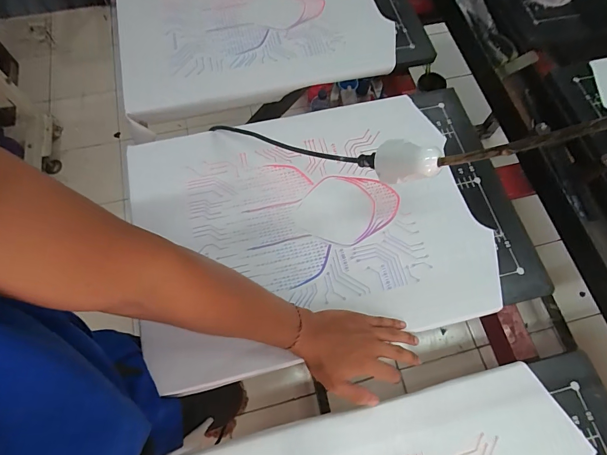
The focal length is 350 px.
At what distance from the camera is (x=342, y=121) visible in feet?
2.07

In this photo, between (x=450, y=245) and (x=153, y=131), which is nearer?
(x=450, y=245)

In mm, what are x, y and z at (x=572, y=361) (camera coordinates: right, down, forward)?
(375, 188, 493)

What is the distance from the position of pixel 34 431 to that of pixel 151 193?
1.271ft

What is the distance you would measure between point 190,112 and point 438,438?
671 mm

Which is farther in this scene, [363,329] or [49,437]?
[363,329]

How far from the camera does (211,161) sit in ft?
1.99

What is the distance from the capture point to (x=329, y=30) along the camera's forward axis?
0.73 metres

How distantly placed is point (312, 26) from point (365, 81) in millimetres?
967

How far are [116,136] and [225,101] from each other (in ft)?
4.49

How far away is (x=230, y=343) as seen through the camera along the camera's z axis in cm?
48.7

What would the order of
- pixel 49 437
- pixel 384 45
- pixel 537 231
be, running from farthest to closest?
1. pixel 537 231
2. pixel 384 45
3. pixel 49 437

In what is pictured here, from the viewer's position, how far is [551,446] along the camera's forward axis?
44.8 centimetres

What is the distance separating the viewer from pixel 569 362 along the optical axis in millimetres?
493

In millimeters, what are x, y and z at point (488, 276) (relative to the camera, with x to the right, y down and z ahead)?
(277, 73, 527)

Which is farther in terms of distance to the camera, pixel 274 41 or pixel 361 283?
pixel 274 41

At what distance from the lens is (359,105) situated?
648mm

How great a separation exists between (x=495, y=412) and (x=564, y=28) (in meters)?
0.79

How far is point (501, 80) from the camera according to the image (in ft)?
2.25

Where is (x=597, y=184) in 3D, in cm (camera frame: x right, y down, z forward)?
(48.3, -7.1, 58.0)

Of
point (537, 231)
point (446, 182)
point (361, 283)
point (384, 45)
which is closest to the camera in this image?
point (361, 283)

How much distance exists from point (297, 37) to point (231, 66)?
14.6 centimetres

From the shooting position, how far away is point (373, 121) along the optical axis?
0.63m
